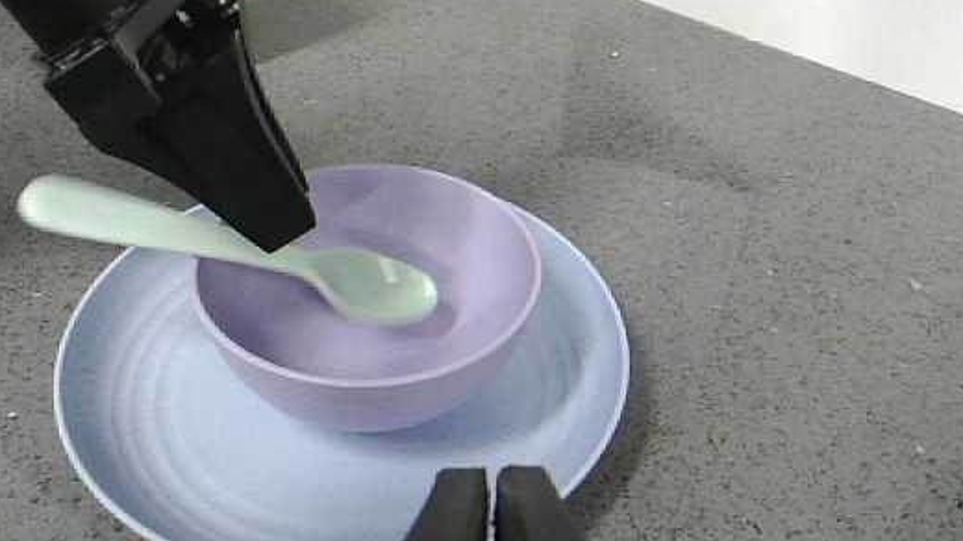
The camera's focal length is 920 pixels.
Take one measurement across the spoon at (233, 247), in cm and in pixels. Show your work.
Real size ≈ 16.0 cm
Endpoints: (27, 188), (435, 306)
Apparent size = √((435 − 27)² + (306 − 188)²) = 425 px
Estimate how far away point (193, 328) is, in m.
0.389
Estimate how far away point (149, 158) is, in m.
0.295
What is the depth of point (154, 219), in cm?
34.0
